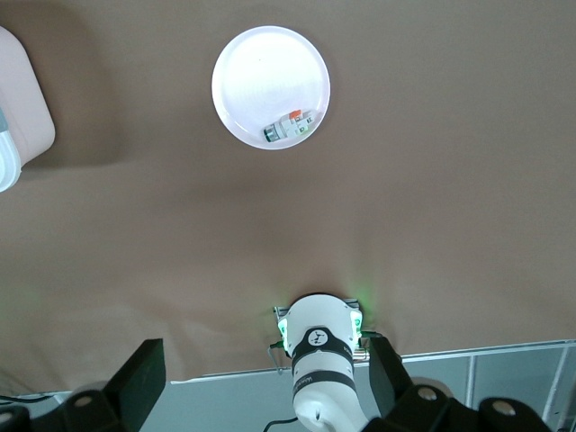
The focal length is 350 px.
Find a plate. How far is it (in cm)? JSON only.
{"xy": [271, 76], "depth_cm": 54.4}
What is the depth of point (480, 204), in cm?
64.2
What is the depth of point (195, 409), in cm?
96.3
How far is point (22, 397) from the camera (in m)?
0.95
